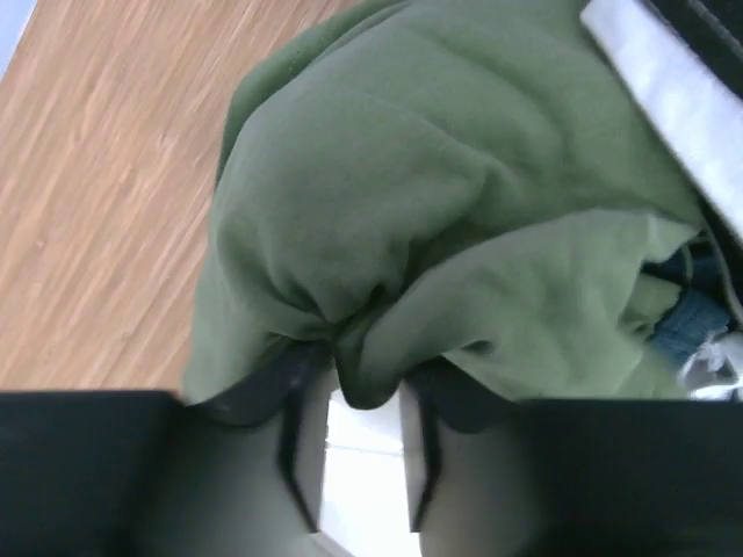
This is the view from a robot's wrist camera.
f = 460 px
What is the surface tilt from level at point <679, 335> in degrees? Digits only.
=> 14
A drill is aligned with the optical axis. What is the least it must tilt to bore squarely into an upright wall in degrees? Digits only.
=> 77
